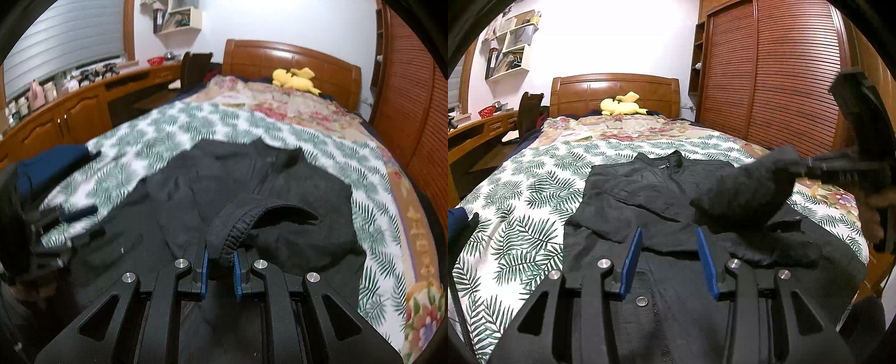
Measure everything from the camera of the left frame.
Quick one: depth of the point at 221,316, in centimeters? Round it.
The point at 221,316 has a depth from the camera of 18 centimeters.

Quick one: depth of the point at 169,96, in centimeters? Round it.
The point at 169,96 has a depth from the camera of 127 centimeters.

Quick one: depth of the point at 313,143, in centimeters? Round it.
The point at 313,143 has a depth from the camera of 59 centimeters.

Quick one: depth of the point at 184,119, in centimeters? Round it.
The point at 184,119 has a depth from the camera of 69 centimeters.

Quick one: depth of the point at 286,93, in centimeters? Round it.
The point at 286,93 has a depth from the camera of 118 centimeters.

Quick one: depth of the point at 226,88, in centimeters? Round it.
The point at 226,88 has a depth from the camera of 126 centimeters.

